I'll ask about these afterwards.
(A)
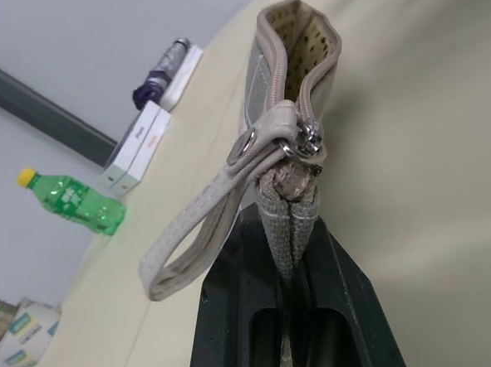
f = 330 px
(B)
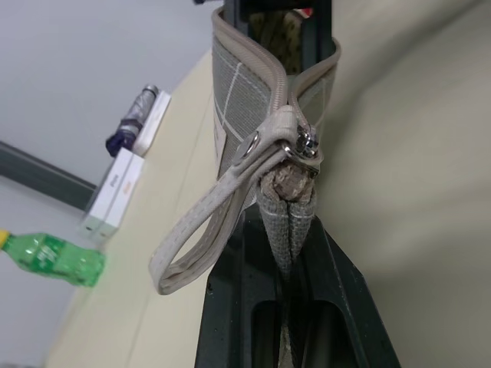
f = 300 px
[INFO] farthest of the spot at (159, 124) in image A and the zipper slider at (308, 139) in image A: The spot at (159, 124) in image A.
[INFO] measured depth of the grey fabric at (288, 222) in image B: 6.6 centimetres.
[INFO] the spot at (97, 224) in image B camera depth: 50.9 centimetres.
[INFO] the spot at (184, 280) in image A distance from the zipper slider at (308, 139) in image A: 4.6 centimetres.
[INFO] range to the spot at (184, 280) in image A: 8.2 centimetres.
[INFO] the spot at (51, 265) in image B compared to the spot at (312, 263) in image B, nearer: The spot at (312, 263) in image B.
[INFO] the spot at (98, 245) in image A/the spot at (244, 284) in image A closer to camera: The spot at (244, 284) in image A.
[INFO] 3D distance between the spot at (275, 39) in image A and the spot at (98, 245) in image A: 52.7 centimetres.
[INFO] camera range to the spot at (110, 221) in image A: 49.2 centimetres.
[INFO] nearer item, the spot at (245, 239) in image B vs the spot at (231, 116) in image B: The spot at (245, 239) in image B.
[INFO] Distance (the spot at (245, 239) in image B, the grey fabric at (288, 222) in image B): 1.1 centimetres.
